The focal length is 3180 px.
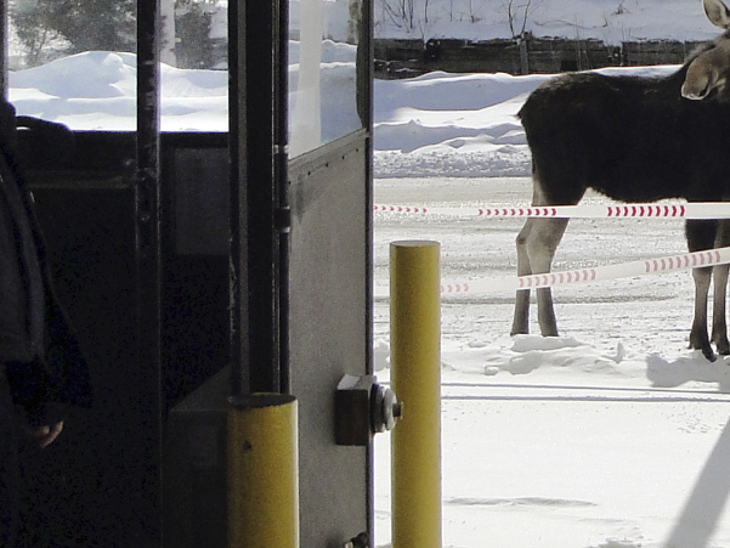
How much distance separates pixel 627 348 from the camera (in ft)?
58.5

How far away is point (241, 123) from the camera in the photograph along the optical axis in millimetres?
6850

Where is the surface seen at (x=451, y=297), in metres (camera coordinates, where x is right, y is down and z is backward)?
(0.60, 0.16, -22.15)

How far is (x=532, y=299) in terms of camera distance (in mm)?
22329

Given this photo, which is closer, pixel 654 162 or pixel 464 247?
pixel 654 162

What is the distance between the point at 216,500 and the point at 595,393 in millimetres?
7880

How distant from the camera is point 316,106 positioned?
26.6 ft

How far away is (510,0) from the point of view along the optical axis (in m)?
68.9

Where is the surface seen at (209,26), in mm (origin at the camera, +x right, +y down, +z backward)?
(-358, -571, -7341)

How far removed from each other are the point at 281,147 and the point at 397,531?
276 centimetres

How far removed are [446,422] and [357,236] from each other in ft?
15.1

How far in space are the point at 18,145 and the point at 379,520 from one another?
147 inches

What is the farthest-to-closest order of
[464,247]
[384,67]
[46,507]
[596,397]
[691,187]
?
[384,67] → [464,247] → [691,187] → [596,397] → [46,507]

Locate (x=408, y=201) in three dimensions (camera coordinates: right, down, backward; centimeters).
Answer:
(44, -74, -3228)

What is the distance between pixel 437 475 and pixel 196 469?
236cm

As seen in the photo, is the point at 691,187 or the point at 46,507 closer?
the point at 46,507

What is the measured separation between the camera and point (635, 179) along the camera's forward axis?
67.0 ft

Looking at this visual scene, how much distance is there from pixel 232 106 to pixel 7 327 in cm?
112

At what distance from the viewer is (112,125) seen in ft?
25.3

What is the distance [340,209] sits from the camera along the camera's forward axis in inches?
342

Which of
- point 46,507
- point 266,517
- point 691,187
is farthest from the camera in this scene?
point 691,187

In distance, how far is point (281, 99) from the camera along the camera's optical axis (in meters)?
6.98
